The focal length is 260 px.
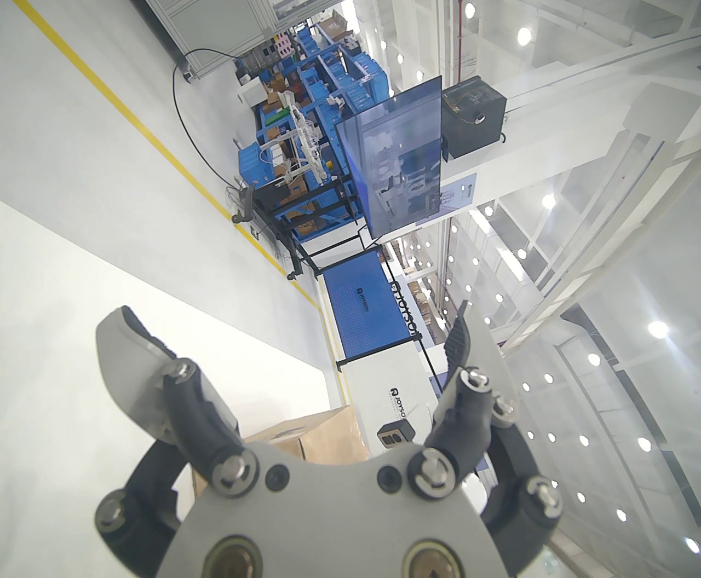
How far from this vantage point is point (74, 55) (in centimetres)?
109.4

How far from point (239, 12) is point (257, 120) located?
236.1 cm

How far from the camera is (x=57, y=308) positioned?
0.814 ft

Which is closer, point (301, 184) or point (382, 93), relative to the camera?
point (301, 184)

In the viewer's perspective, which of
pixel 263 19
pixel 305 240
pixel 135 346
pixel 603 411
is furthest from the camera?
pixel 603 411

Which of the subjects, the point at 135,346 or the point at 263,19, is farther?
the point at 263,19

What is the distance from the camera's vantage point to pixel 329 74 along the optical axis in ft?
12.75

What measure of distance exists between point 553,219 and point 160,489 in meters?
5.86

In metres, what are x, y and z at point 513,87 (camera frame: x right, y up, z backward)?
(2.445, 2.826, -3.352)

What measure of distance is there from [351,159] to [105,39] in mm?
1729

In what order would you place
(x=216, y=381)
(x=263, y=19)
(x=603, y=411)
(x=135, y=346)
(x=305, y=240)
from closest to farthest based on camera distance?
(x=135, y=346)
(x=216, y=381)
(x=263, y=19)
(x=305, y=240)
(x=603, y=411)

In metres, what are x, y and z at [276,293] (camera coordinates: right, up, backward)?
(-0.547, 0.007, -2.461)

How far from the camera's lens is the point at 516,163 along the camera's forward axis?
10.830 feet

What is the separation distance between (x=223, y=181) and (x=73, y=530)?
249.1 cm

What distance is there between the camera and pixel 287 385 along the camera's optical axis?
67.2cm

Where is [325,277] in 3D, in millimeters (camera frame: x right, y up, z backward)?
(-143, 259, -4119)

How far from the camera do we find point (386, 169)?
7.403ft

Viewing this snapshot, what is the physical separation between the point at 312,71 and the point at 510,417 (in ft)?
18.47

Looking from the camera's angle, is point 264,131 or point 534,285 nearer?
point 264,131

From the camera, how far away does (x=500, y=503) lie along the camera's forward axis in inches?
2.52

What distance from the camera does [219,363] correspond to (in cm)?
46.3

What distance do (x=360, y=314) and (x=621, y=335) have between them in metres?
4.23

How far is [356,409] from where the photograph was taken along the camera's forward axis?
10.216 feet
